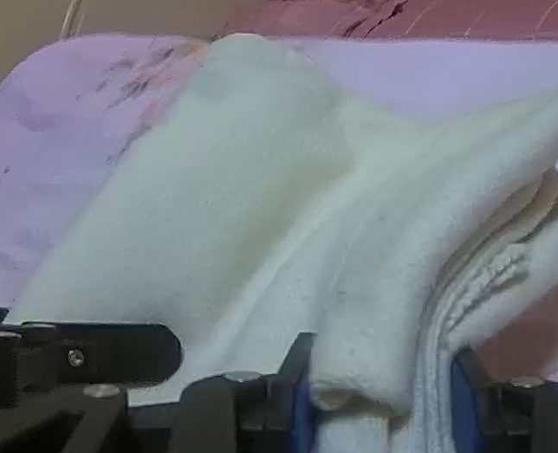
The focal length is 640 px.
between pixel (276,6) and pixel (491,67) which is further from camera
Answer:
It would be pixel (276,6).
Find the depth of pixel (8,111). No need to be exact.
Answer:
That's 63 cm.
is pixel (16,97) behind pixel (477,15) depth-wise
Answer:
nope
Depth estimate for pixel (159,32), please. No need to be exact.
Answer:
138 cm.
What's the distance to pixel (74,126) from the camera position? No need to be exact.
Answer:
Pixel (74,126) sits about 57 cm away.
